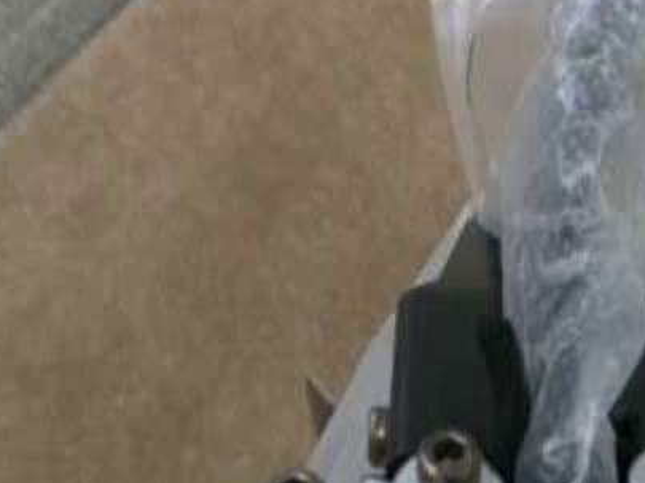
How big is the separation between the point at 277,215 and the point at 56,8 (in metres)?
0.204

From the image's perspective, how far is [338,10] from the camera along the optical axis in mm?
596

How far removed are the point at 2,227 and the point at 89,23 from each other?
0.444 ft

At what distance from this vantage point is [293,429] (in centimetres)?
45.5

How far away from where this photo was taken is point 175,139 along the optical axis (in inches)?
21.24

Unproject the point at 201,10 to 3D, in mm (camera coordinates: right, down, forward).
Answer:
(-84, -125, 589)

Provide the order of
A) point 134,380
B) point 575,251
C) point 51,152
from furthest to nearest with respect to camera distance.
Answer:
point 51,152, point 134,380, point 575,251

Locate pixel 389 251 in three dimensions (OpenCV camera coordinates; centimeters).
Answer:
(4.6, 0.5, 50.9)

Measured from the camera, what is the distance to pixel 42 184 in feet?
1.710

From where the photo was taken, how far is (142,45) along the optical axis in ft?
1.881

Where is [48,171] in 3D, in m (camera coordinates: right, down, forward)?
(-0.170, -0.033, 0.526)

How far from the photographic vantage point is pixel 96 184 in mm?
523

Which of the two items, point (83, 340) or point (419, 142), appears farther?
point (419, 142)

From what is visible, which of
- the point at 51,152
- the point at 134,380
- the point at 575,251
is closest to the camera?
the point at 575,251

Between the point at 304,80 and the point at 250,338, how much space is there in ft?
0.522

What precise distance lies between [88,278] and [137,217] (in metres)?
0.042

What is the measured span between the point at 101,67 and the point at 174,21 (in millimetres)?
57

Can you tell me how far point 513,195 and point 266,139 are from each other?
0.430 meters

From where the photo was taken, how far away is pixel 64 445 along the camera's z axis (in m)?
0.450

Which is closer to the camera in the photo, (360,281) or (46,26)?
(360,281)

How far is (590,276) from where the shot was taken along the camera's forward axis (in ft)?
0.353

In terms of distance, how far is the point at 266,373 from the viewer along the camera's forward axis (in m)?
0.470
